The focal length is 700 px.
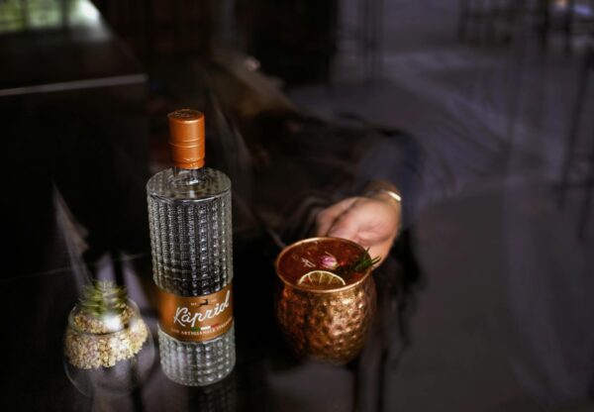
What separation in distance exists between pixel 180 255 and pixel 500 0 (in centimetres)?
447

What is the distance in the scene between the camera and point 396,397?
810 mm

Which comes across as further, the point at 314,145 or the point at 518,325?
the point at 518,325

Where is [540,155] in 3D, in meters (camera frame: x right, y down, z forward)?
(0.97, -0.20, 2.78)

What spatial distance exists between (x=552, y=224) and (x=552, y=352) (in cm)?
72

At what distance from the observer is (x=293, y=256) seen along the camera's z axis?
25.7 inches

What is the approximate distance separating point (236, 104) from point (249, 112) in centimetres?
3

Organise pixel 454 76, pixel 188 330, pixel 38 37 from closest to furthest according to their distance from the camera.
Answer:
1. pixel 188 330
2. pixel 38 37
3. pixel 454 76

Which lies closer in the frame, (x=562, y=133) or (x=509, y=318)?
(x=509, y=318)

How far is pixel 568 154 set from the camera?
2.74 m

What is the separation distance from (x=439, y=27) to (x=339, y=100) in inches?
54.4

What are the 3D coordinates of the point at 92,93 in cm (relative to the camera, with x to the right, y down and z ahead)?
(-29, -16, 99)

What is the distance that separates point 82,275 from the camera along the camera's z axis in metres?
0.73

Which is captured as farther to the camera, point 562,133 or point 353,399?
point 562,133

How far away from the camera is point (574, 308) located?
74.7 inches

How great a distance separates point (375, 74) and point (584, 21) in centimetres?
102

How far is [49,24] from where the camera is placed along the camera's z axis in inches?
47.8

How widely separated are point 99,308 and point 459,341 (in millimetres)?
1253

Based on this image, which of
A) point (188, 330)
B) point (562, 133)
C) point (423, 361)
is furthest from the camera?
point (562, 133)

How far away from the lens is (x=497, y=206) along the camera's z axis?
2424 millimetres

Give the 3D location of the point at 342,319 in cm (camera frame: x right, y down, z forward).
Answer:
(4, 10, 61)

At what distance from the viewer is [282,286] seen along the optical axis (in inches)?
25.0

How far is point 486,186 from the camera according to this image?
255 centimetres
